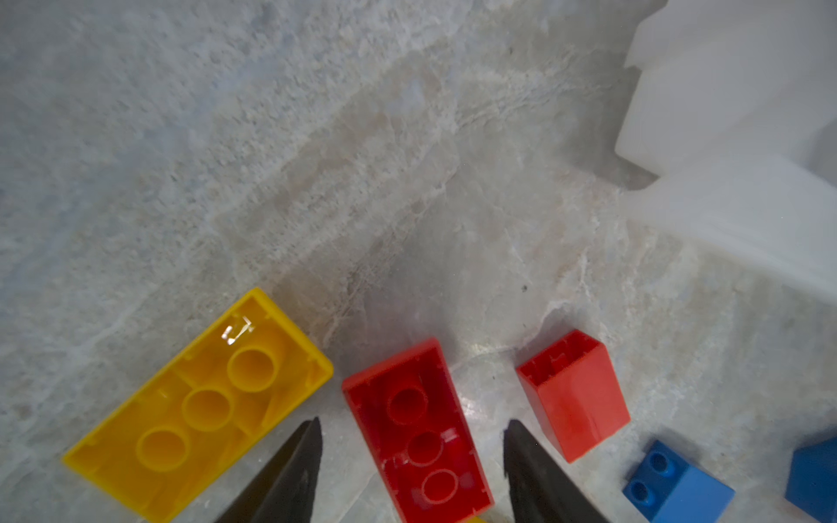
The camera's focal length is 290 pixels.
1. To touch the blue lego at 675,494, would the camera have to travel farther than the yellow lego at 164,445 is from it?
Yes.
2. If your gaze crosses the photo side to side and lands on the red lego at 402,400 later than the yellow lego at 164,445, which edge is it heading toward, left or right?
Right.
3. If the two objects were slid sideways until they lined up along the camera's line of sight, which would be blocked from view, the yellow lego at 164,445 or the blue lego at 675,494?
The blue lego.
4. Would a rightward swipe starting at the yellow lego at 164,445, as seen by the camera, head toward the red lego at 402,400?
Yes.
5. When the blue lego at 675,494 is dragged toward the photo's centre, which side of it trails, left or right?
Right.
